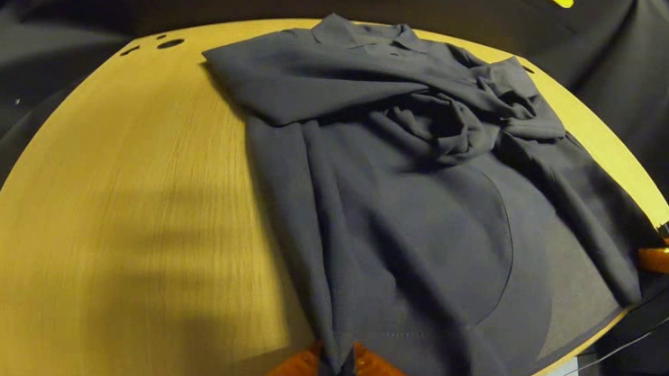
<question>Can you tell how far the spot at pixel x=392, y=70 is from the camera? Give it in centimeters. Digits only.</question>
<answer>26.9</answer>
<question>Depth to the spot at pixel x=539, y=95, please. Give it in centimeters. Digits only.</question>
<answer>35.3</answer>
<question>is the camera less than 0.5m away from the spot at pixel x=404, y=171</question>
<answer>Yes.</answer>
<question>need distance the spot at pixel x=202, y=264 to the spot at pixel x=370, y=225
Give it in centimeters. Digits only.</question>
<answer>11.1</answer>
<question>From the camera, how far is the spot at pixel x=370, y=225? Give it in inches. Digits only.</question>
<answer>7.2</answer>
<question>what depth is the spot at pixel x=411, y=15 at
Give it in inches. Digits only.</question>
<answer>22.3</answer>
